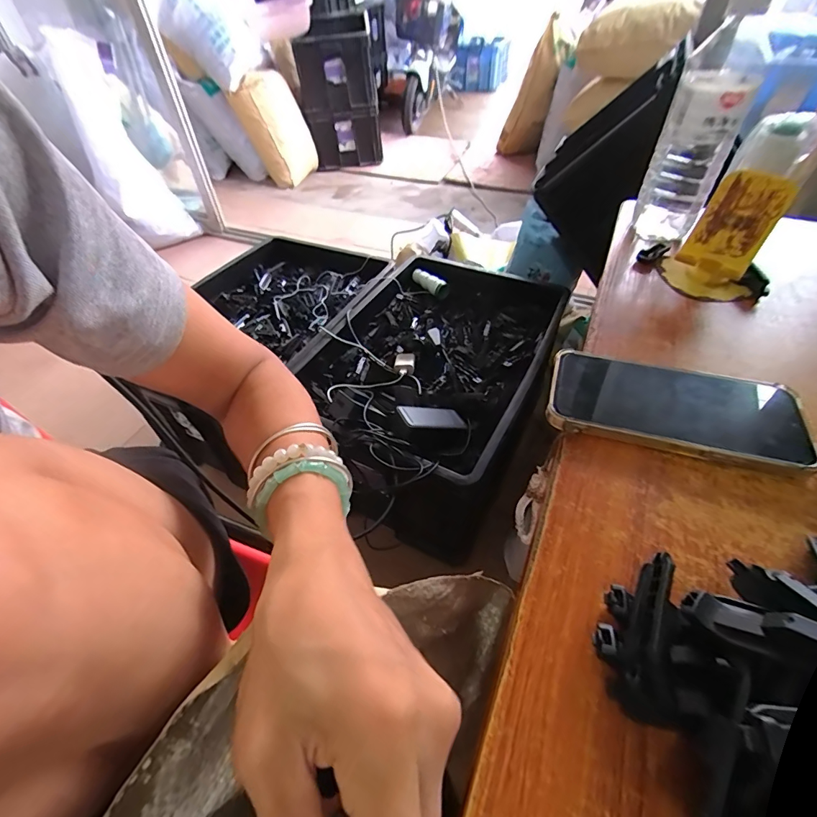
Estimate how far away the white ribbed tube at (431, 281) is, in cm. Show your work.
Edge pixels: (411, 276), (445, 295)
True size ≈ 9.5 cm
Apparent size = √((445 − 411)² + (295 − 276)²) = 39 px
Focal length ≈ 410 px
Distance from the camera = focal length × true size ÷ apparent size = 410 × 9.5 ÷ 39 = 99.9 cm
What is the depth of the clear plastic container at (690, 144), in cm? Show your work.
Edge pixels: (742, 19), (645, 242)
True size ≈ 25.8 cm
Apparent size = √((742 − 645)² + (242 − 19)²) = 243 px
Distance from the camera = focal length × true size ÷ apparent size = 410 × 25.8 ÷ 243 = 43.5 cm
